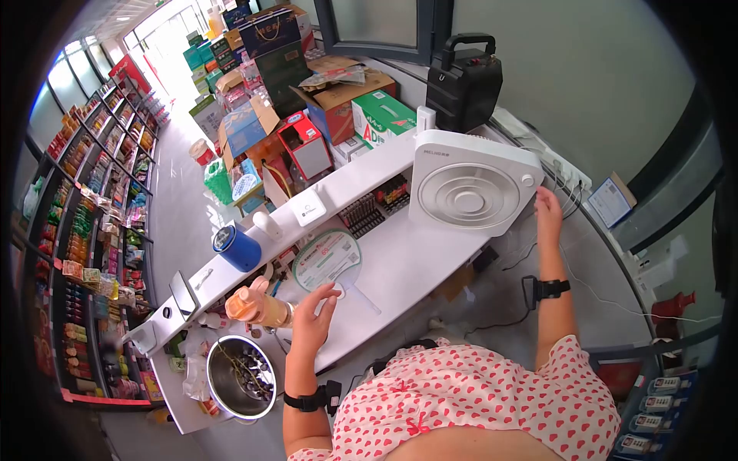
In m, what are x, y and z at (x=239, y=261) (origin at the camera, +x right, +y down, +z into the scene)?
(-0.306, 0.050, 0.481)

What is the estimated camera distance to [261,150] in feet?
3.83

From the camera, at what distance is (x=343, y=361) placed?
44.77 inches

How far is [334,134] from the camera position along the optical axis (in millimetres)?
954

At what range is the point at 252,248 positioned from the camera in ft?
1.72

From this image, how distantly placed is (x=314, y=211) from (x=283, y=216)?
8.8cm

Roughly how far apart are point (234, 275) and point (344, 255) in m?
0.33

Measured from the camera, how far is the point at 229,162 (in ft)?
3.49

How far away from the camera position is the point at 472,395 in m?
0.22

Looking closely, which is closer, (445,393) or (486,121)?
(445,393)

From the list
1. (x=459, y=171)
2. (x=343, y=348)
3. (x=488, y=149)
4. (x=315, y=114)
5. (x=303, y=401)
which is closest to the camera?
(x=303, y=401)

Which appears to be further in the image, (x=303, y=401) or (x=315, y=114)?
(x=315, y=114)

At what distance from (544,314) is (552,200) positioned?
9.24 inches

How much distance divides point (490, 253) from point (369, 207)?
789mm

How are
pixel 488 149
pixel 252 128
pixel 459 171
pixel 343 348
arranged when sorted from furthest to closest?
pixel 252 128, pixel 343 348, pixel 459 171, pixel 488 149

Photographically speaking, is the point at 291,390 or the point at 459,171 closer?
the point at 291,390

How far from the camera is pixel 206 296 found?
0.51m

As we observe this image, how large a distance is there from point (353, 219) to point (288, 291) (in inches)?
11.69

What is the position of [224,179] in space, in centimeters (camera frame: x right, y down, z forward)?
(-113.5, -46.0, 150.7)

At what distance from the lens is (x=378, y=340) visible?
1.27 metres

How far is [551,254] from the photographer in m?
0.37

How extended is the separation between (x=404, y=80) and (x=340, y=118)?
34.2 centimetres

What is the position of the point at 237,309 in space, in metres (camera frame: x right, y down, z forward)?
(-0.282, 0.145, 0.419)
